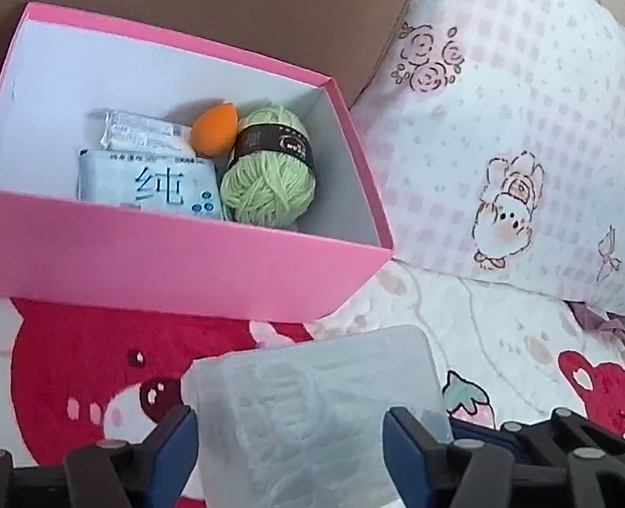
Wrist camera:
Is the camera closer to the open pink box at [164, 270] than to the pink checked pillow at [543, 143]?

yes

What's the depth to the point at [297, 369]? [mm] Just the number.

156

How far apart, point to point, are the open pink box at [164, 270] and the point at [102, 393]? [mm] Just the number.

91

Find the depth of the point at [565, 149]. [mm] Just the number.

612

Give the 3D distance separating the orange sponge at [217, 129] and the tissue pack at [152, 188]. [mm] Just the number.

82

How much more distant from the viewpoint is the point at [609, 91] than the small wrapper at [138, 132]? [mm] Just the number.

148

